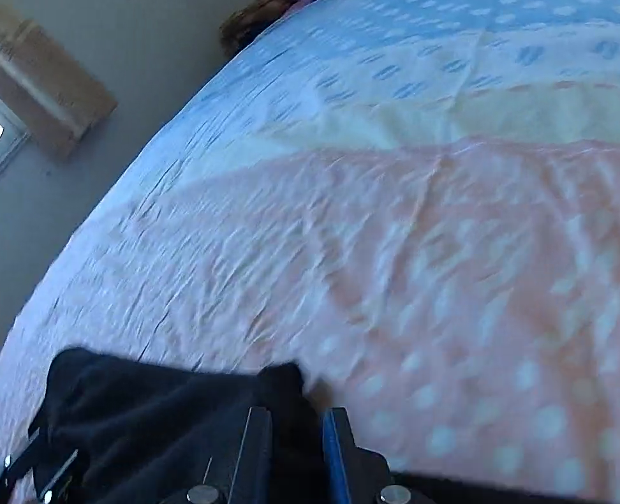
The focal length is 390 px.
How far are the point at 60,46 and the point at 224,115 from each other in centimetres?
123.8

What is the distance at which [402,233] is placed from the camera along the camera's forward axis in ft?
0.707

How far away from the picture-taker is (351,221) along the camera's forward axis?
0.813 ft

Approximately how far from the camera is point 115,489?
0.178 m

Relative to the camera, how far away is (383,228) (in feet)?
0.743

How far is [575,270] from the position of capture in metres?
0.143

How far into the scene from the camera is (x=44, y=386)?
0.346 metres

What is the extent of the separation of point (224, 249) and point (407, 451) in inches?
8.69

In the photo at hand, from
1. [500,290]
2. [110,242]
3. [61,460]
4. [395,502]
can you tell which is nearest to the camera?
[395,502]

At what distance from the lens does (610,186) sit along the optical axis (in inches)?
6.27

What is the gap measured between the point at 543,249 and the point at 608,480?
0.107m

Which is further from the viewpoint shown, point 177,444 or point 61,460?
point 61,460

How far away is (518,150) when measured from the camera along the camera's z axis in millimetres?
211

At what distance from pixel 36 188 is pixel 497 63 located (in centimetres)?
153.8

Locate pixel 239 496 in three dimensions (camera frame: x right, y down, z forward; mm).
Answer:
(-14, 49, 67)

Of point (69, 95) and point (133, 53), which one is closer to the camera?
point (69, 95)

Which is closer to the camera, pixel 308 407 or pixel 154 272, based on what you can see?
pixel 308 407

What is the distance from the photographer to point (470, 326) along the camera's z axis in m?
0.154

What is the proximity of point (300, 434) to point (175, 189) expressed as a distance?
394 millimetres

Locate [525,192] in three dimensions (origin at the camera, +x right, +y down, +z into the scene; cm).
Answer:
(11.5, -3.6, 18.7)

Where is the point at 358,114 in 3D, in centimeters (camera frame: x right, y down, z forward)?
(4.5, -12.7, 34.3)

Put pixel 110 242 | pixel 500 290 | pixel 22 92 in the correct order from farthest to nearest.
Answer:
pixel 22 92
pixel 110 242
pixel 500 290

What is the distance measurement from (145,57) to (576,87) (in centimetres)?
177.7
